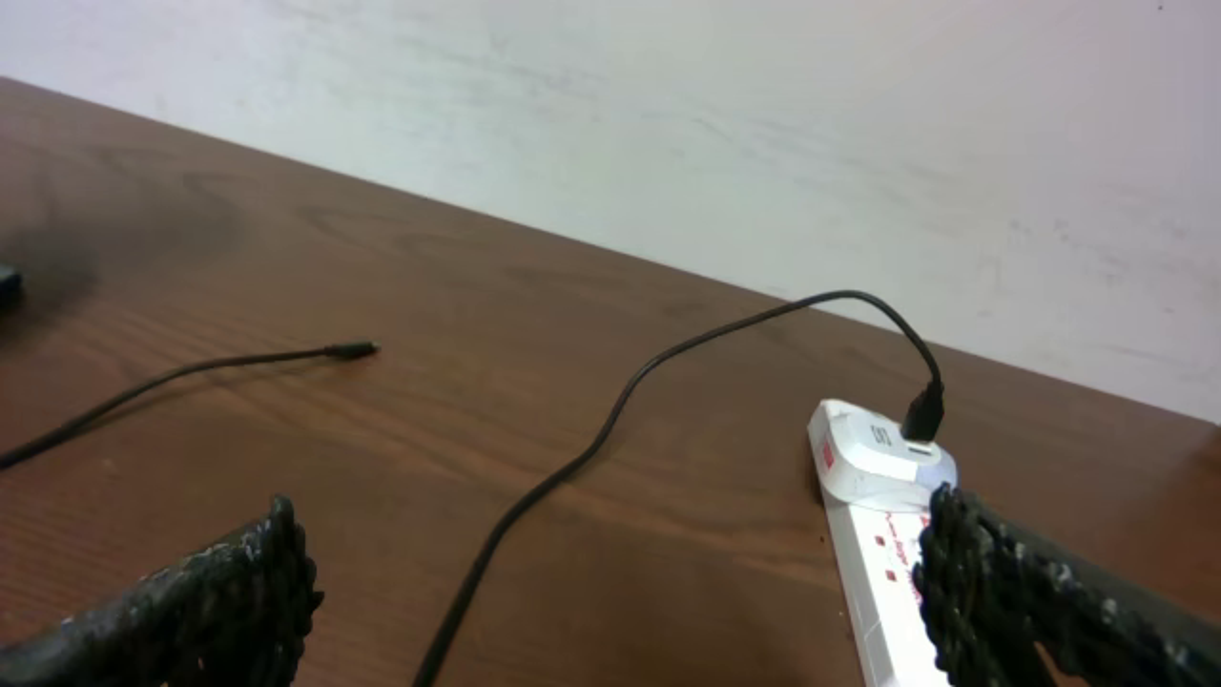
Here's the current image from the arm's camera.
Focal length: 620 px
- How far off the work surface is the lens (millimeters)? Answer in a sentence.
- The lens's height over the work surface is 242 millimetres.
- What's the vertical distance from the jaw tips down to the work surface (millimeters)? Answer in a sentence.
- To bring its tips level with the work surface, the hand must descend 164 millimetres.
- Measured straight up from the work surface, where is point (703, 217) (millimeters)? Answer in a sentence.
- Relative to the work surface, the height of point (703, 217) is 52 millimetres.
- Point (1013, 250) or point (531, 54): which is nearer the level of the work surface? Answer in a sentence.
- The one that's lower is point (1013, 250).
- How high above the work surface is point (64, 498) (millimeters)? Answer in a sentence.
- Relative to the work surface, the height of point (64, 498) is 0 millimetres.
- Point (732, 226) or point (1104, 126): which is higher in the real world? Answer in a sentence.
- Of point (732, 226) and point (1104, 126), point (1104, 126) is higher.
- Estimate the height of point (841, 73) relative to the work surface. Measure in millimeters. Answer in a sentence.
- Measured up from the work surface, point (841, 73) is at 202 millimetres.
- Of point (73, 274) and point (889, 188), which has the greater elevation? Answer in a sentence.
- Of point (73, 274) and point (889, 188), point (889, 188) is higher.
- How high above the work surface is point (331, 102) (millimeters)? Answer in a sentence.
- Measured up from the work surface, point (331, 102) is at 68 millimetres.
